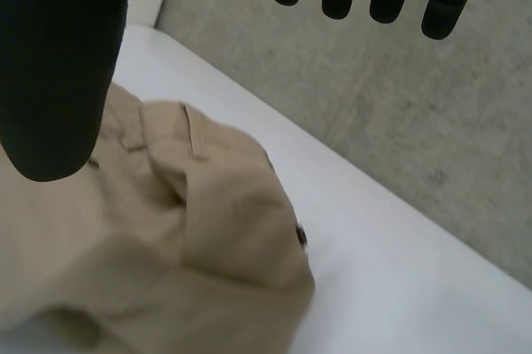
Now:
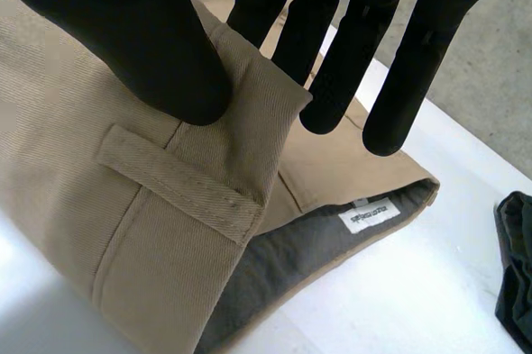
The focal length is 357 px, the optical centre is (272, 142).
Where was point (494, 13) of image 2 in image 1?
[506, 154]
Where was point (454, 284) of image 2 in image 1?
out of view
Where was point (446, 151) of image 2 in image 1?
[482, 306]
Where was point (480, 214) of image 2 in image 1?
out of view
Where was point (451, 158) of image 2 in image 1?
[488, 314]
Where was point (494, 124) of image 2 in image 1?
[528, 263]
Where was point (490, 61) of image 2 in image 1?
[511, 199]
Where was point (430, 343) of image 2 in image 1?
out of view
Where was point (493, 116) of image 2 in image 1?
[525, 254]
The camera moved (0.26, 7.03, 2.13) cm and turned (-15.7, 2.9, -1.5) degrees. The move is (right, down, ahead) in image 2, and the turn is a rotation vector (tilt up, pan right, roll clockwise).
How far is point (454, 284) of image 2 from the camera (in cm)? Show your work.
In image 1: out of view, so can't triangulate
Depth by eye ≈ 26.3 cm
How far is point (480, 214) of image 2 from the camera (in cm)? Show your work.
In image 1: out of view, so can't triangulate
Depth by eye ≈ 37.0 cm
